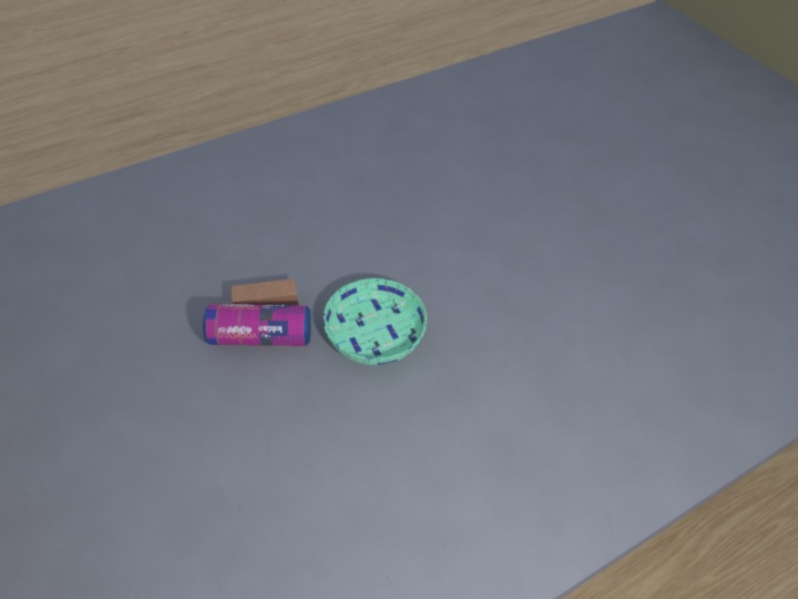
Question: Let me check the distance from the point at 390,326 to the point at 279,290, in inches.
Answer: 6.3 in

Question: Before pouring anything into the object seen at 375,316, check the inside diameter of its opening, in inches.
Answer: 5.2 in

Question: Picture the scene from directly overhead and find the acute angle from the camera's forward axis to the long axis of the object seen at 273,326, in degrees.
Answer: 87°

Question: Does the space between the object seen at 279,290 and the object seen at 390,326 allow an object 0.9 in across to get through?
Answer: yes

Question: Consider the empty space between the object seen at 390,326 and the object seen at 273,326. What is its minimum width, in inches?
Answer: 0.7 in

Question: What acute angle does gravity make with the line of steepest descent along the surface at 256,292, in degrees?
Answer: 89°

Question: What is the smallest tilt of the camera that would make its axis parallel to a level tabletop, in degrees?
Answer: 50°

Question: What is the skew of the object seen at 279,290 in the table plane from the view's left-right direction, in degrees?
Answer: 11°

